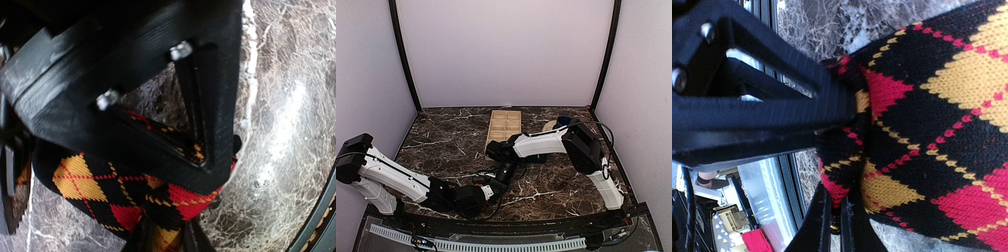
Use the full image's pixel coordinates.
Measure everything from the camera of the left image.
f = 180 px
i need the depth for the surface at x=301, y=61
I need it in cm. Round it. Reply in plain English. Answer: In camera coordinates, the surface at x=301, y=61 has a depth of 9 centimetres.
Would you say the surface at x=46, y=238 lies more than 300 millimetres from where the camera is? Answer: no
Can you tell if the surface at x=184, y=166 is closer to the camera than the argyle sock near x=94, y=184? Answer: yes
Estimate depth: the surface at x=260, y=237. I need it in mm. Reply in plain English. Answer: Measured from the camera, the surface at x=260, y=237 is 83 millimetres away.
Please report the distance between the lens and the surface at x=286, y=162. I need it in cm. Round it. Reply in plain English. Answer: The surface at x=286, y=162 is at a depth of 9 centimetres.
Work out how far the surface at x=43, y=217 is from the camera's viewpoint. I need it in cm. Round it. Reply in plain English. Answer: The range from the camera to the surface at x=43, y=217 is 13 centimetres.
